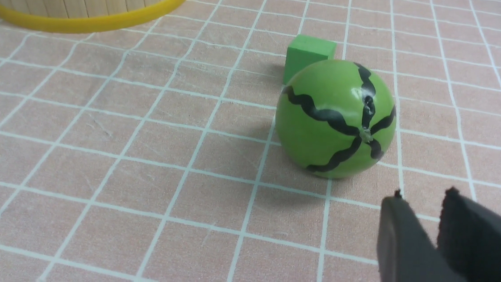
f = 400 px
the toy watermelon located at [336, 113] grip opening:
7.3 centimeters
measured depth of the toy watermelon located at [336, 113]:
23.1 centimeters
